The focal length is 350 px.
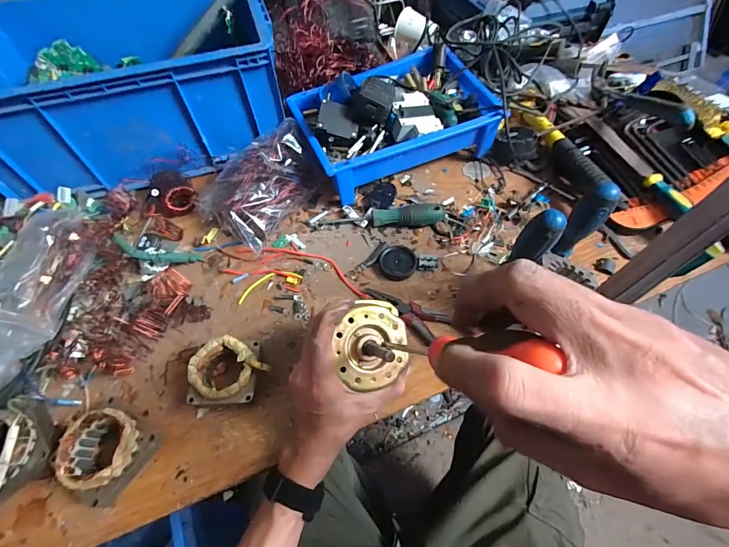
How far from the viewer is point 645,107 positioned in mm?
552

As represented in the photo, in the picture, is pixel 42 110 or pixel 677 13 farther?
pixel 677 13

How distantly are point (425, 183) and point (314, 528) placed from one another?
1.856 ft

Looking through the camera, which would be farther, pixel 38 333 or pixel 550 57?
pixel 550 57

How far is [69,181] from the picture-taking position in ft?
1.937

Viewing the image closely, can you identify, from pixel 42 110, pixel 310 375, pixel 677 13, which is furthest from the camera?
pixel 677 13

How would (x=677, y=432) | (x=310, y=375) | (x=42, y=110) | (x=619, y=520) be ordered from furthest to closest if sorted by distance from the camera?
(x=619, y=520) → (x=42, y=110) → (x=310, y=375) → (x=677, y=432)

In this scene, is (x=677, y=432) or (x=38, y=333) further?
(x=38, y=333)

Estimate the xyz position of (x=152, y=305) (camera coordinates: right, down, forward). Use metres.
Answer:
(-0.272, 0.041, 0.454)

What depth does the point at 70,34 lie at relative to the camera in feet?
2.159

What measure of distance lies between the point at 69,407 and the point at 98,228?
0.242m

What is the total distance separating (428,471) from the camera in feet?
3.177

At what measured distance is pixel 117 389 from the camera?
0.442m

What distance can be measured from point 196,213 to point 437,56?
49.9 centimetres

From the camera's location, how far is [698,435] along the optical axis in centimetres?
12.3

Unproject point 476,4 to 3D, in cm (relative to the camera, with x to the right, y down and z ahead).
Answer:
(24.0, -57.7, 75.9)

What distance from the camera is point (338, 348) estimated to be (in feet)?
1.146

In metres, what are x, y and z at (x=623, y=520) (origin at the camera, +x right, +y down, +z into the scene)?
(0.662, 0.632, 0.904)

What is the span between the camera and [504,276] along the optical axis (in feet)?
0.490

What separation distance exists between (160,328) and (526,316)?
0.475m

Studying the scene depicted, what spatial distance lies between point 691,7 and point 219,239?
2.503 m

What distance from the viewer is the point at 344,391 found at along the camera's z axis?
344mm
